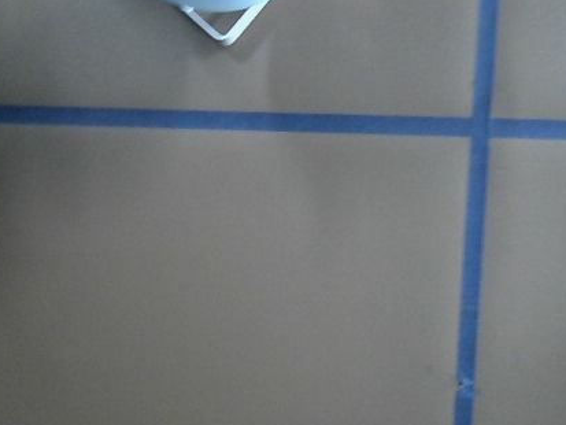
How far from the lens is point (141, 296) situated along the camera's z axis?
1.111 feet

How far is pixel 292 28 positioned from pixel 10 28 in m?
0.148

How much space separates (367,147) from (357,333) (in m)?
0.098

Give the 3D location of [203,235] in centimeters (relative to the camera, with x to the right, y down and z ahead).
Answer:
(-4.2, 1.2, 33.6)

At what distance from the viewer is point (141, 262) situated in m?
0.338

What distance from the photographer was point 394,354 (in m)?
0.332

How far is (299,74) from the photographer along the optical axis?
0.332 metres

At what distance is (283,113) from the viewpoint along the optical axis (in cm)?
33.3

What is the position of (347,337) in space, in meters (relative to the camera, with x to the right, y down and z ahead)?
(0.034, 0.066, 0.333)

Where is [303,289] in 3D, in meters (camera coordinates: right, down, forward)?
(0.011, 0.041, 0.334)

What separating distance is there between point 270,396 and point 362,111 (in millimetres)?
157

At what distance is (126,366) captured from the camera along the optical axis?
0.340 meters

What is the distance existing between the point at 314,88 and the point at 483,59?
0.284 feet

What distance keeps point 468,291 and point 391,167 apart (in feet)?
0.248

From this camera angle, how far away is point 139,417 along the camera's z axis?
1.115ft

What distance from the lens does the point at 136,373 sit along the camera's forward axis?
0.339 metres

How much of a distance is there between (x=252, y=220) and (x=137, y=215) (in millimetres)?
61

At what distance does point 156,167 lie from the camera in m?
0.337
